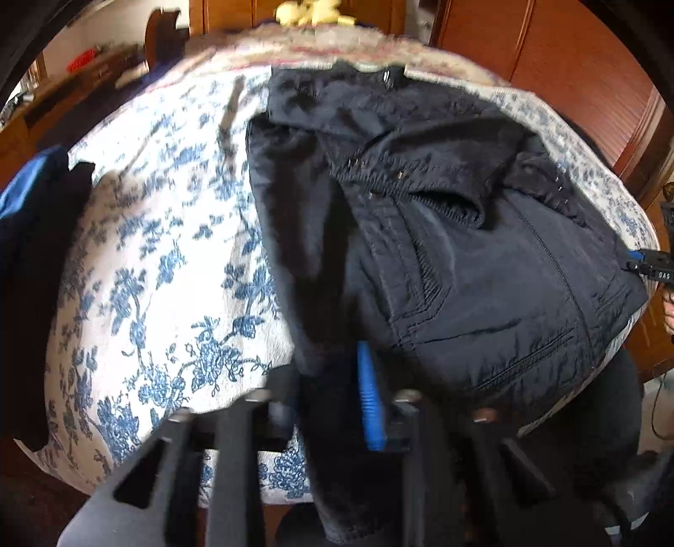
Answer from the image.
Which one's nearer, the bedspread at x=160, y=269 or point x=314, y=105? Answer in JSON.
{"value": "bedspread at x=160, y=269"}
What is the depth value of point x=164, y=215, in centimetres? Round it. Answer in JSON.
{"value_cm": 19}
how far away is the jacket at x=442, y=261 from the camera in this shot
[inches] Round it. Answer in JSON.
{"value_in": 6}
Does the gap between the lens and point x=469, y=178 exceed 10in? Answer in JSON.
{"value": false}
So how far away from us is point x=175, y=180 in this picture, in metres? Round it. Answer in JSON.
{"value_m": 0.23}
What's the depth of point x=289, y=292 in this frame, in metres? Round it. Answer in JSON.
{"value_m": 0.13}
